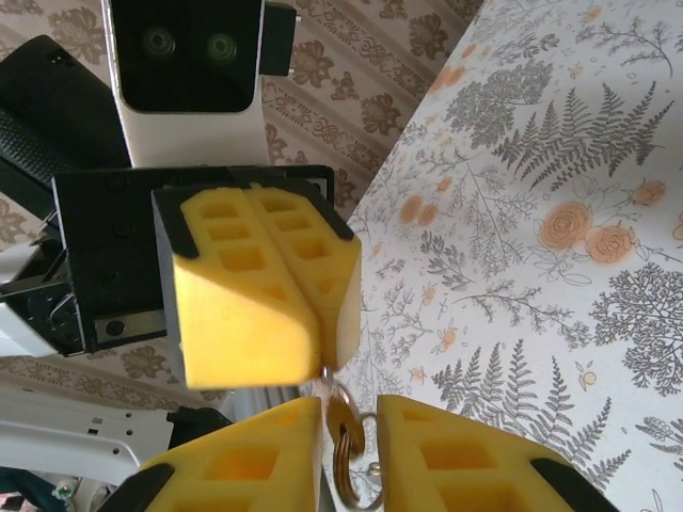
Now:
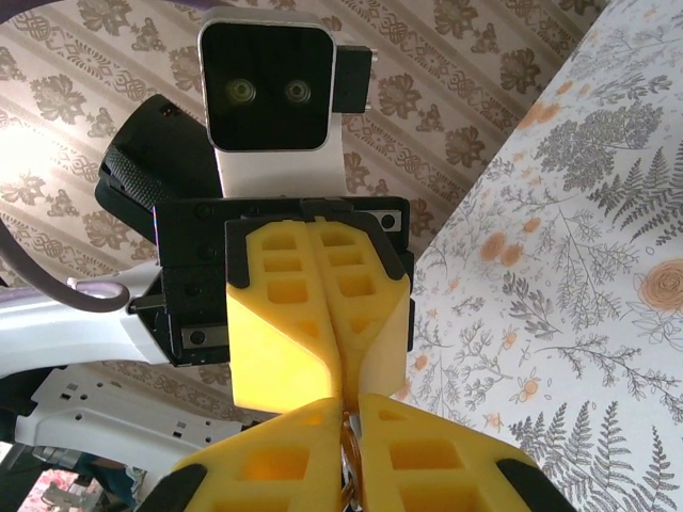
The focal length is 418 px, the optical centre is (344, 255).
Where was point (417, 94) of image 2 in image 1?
[329, 61]
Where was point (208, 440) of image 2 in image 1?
[129, 432]
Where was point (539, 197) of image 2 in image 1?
[450, 157]
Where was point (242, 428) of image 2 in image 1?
[168, 415]
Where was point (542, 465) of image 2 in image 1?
[463, 408]
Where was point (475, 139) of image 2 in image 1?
[390, 106]
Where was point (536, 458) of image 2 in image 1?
[456, 402]
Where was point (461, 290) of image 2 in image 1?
[383, 254]
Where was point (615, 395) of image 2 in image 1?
[521, 333]
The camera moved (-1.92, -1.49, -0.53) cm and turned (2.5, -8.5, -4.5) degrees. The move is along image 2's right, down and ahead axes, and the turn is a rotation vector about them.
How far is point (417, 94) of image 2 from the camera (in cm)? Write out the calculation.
In image 1: (329, 61)
Lens distortion: small
With the camera's turn undone = (329, 61) rotated by (-2.5, 8.5, 4.5) degrees = (405, 83)
Parallax in x = 405 − 417 = -12 px
Pixels from centre = 405 − 344 = 61 px
Depth = (focal length × move right − pixels from centre × move ahead) ÷ parallax = (418 × (-1.92) − 61 × (-0.53)) ÷ (-12) = (-802.56 − (-32.33)) ÷ (-12) = -770.23 ÷ (-12) = 64.2 cm
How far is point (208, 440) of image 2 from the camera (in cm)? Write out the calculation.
In image 1: (129, 432)
Lens distortion: small
With the camera's turn undone = (129, 432) rotated by (-2.5, 8.5, 4.5) degrees = (186, 427)
Parallax in x = 186 − 208 = -22 px
Pixels from centre = 186 − 344 = -158 px
Depth = (focal length × move right − pixels from centre × move ahead) ÷ parallax = (418 × (-1.92) − (-158) × (-0.53)) ÷ (-22) = (-802.56 − 83.74) ÷ (-22) = -886.3 ÷ (-22) = 40.3 cm
